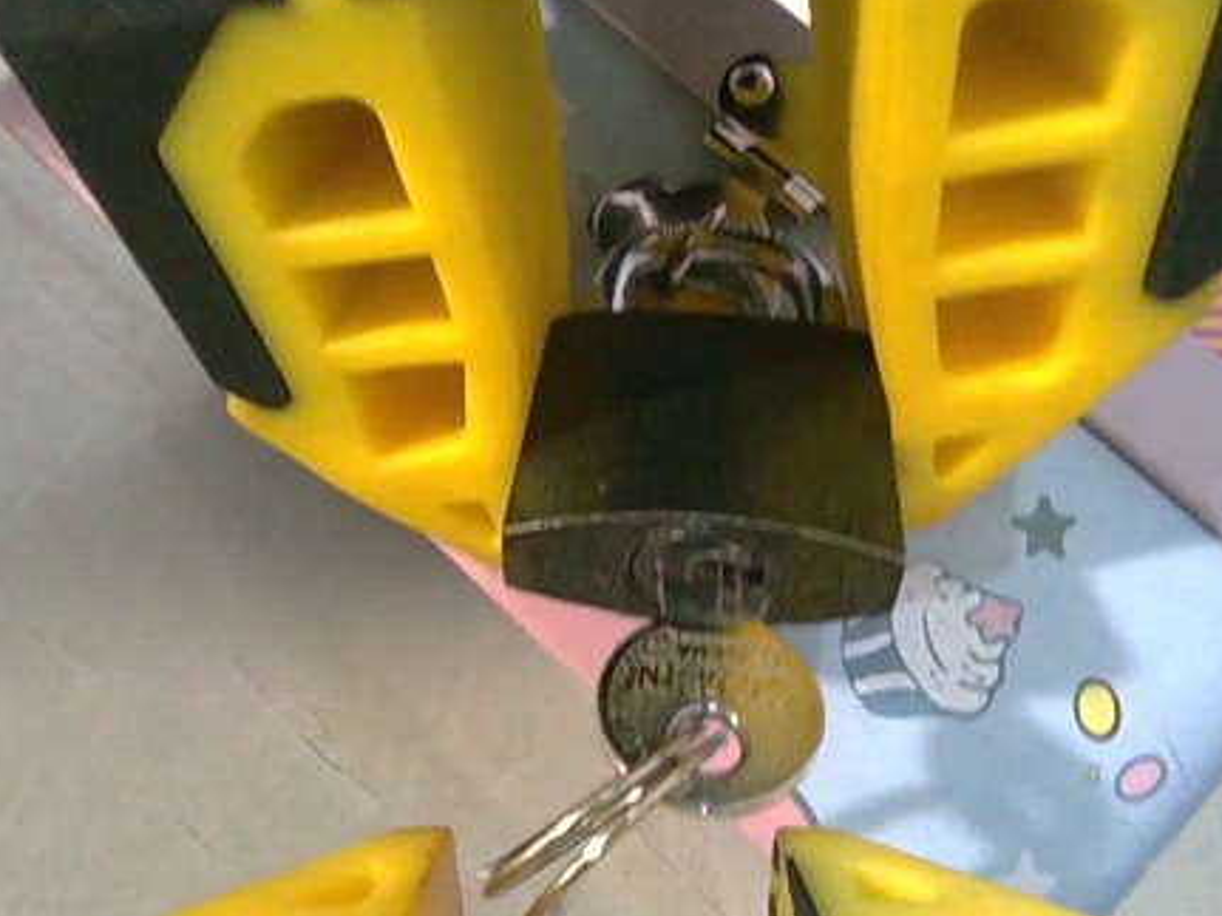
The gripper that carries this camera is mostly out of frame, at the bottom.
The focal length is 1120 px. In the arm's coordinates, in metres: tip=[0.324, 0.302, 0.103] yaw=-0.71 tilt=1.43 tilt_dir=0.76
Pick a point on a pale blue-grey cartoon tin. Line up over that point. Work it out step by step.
Pale blue-grey cartoon tin: at (1124, 633)
Spot straight below the gripper: below the image
Offset right in the image ≈ 0.046 m
Offset up in the image ≈ 0.030 m
Image right, in the arm's axes = (cos(yaw), sin(yaw)) = (cos(-0.71), sin(-0.71)) = (0.758, -0.652)
Image up, in the arm's axes = (-sin(yaw), cos(yaw)) = (0.652, 0.758)
Move = offset right * image right + offset up * image up = 0.046 * (0.758, -0.652) + 0.030 * (0.652, 0.758) = (0.054, -0.007) m
Target = tip + move = (0.324, 0.302) + (0.054, -0.007) = (0.378, 0.295) m
Distance to move = sqrt(0.054^2 + (-0.007)^2) = 0.054 m
Lined up before moving (within 0.02 m)? 0.054 >= 0.02, so no
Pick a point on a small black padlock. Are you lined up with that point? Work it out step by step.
Small black padlock: at (698, 449)
Spot straight below the gripper: below the image
Offset right in the image ≈ -0.011 m
Offset up in the image ≈ 0.021 m
Image right, in the arm's axes = (cos(yaw), sin(yaw)) = (cos(-0.71), sin(-0.71)) = (0.758, -0.652)
Image up, in the arm's axes = (-sin(yaw), cos(yaw)) = (0.652, 0.758)
Move = offset right * image right + offset up * image up = -0.011 * (0.758, -0.652) + 0.021 * (0.652, 0.758) = (0.005, 0.023) m
Target = tip + move = (0.324, 0.302) + (0.005, 0.023) = (0.329, 0.325) m
Distance to move = sqrt(0.005^2 + 0.023^2) = 0.024 m
Lined up (within 0.02 m)? 0.024 >= 0.02, so no
